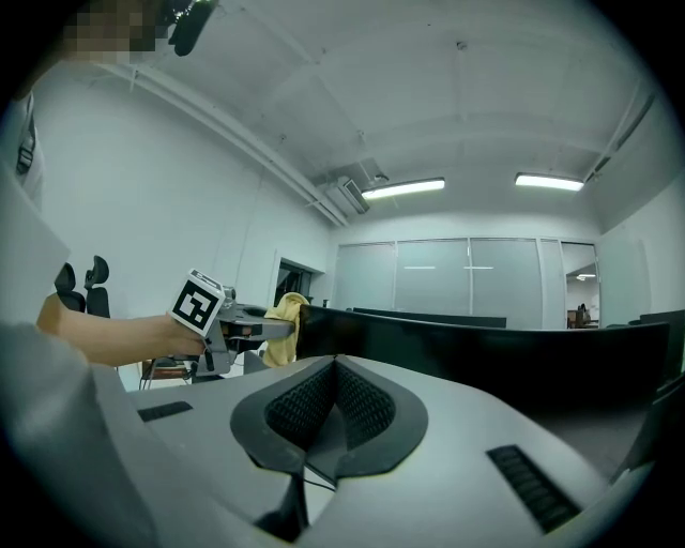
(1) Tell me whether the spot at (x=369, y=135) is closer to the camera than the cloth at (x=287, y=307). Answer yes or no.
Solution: No.
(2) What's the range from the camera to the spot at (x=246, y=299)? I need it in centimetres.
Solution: It's roughly 191.9 cm from the lens.
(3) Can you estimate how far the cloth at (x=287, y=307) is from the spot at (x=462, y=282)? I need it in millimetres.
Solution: I'd say 2606 mm.
